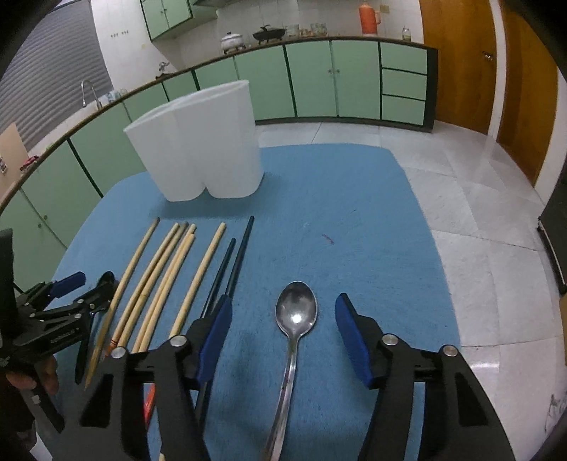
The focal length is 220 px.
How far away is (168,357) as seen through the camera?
0.063 m

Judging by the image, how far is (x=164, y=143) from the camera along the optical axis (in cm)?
19.0

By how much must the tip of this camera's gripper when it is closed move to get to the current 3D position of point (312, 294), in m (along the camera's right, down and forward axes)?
(0.019, 0.000, 0.020)

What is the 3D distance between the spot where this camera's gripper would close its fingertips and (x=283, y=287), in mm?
33

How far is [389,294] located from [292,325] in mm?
73

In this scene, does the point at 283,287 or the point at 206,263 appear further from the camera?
the point at 206,263

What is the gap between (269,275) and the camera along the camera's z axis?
17.2cm

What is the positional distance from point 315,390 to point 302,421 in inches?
0.86

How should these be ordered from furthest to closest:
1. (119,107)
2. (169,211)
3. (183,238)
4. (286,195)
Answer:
(119,107) → (169,211) → (286,195) → (183,238)

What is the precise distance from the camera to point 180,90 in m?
1.446

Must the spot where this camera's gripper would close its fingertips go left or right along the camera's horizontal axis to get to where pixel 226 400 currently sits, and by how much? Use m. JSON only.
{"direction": "left", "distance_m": 0.038}

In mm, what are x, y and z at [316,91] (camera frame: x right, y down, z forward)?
(265, -1229, 1454)

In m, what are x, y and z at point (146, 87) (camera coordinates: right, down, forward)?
(-1.061, -1.194, 1.110)

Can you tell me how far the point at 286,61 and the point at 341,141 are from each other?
834mm

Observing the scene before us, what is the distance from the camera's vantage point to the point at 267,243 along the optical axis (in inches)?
7.63

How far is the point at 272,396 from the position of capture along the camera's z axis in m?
0.111

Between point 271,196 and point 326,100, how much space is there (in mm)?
1718

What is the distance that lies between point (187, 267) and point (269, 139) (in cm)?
158.8

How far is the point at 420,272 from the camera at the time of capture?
0.487 feet

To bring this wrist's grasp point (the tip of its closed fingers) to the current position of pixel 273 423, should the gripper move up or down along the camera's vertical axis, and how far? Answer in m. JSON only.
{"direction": "down", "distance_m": 0.072}

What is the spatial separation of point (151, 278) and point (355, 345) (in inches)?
7.47

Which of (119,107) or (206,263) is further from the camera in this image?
(119,107)

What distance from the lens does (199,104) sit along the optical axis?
14.7cm

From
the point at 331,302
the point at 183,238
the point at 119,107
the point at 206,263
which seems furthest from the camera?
the point at 119,107

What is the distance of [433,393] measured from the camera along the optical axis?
0.162 feet

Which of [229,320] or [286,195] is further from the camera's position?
[286,195]

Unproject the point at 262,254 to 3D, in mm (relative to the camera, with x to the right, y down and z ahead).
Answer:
(-18, 10, 187)
